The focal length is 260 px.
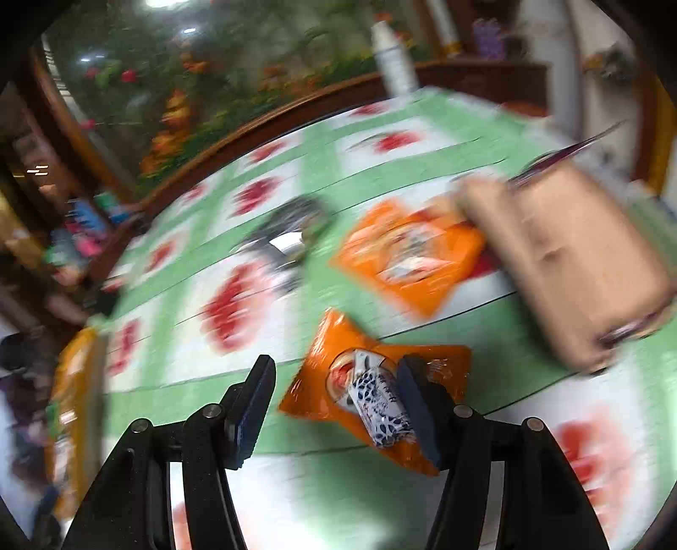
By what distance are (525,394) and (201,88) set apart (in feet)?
4.659

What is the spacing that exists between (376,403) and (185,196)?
66.2 centimetres

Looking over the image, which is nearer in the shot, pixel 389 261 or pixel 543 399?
pixel 543 399

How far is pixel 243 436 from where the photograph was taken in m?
0.070

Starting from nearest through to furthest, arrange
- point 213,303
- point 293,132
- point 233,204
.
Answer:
point 213,303
point 233,204
point 293,132

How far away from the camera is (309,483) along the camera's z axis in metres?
0.112

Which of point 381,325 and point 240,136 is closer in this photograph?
point 381,325

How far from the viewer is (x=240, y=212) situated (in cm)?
32.9

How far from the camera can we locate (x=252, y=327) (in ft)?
0.634

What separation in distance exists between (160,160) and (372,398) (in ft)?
4.903

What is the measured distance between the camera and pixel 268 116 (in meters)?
0.952

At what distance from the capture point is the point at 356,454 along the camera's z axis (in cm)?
11.5

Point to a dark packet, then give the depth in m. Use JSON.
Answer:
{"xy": [292, 233], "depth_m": 0.204}

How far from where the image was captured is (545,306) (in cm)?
9.4

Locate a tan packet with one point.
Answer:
(567, 262)

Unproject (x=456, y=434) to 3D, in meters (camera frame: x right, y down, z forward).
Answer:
(0.037, 0.044, 0.065)

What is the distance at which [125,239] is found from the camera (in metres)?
1.192

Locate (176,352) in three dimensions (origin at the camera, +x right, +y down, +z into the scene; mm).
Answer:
(-153, 59, 214)

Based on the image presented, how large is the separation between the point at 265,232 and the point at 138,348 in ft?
0.724
